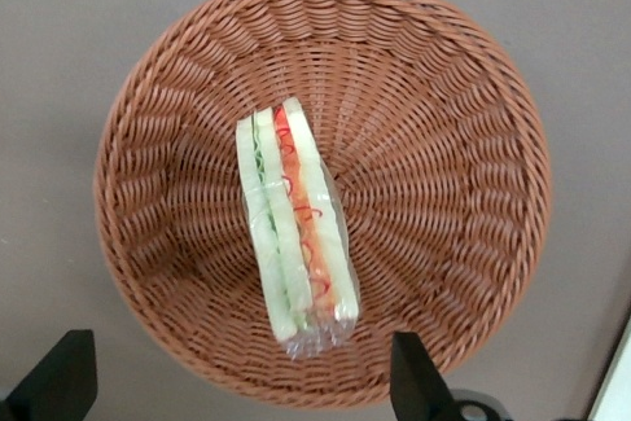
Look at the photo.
Using the gripper's own axes, the move from the fingertips to the wrapped sandwich at pixel <294, 236> is 18 mm right, 0 mm up and 118 mm forward.
